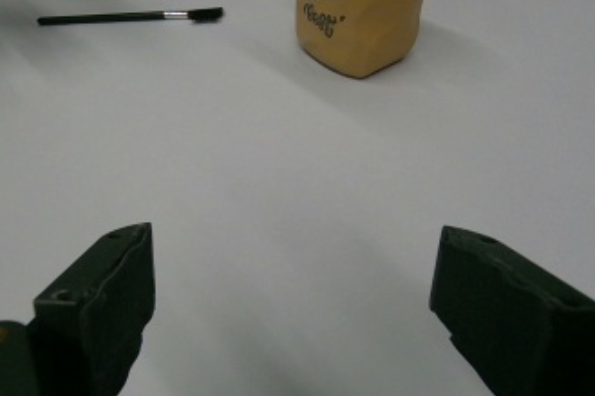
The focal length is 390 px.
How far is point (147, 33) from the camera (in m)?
0.316
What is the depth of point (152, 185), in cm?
21.7
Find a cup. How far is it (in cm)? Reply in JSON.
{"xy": [360, 37], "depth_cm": 23.8}
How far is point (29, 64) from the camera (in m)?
0.303
